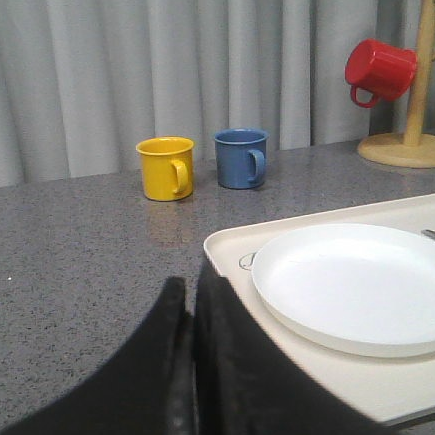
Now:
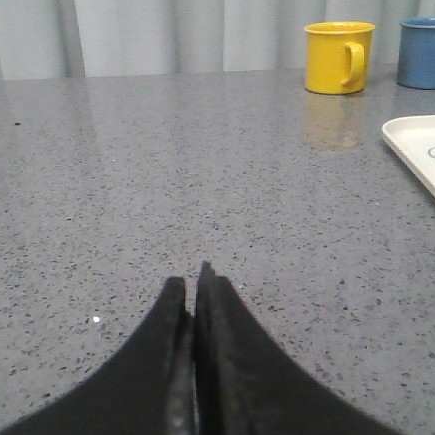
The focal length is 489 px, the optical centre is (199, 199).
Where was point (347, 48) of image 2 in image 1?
[173, 165]
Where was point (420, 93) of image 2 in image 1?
[236, 194]
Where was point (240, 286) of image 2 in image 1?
out of view
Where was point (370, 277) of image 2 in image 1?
hidden
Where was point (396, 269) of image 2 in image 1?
hidden
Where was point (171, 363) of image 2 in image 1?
on the gripper
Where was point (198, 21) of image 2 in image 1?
[40, 135]
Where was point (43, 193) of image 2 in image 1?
out of view
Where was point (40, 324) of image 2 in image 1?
out of view
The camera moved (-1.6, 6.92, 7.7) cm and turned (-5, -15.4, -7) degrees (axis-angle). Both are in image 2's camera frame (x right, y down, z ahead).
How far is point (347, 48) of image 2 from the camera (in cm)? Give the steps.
Same point in image 1: (173, 165)
Lens distortion: small
Without the rotation = (173, 165) rotated by (5, 15.4, 7) degrees = (314, 125)
Disparity in y = 125 - 48 = 77 px
Pixels from centre = 125 - 199 = -74 px
Depth = (focal length * move down - pixels from centre * move ahead) / disparity = (489 * 6.92 - (-74) * 7.7) / 77 = (3383.88 - (-569.8)) / 77 = 3953.68 / 77 = 51.3 cm
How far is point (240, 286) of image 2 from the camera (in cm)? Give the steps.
Same point in image 1: out of view, so can't triangulate
Depth ~ 24.0 cm
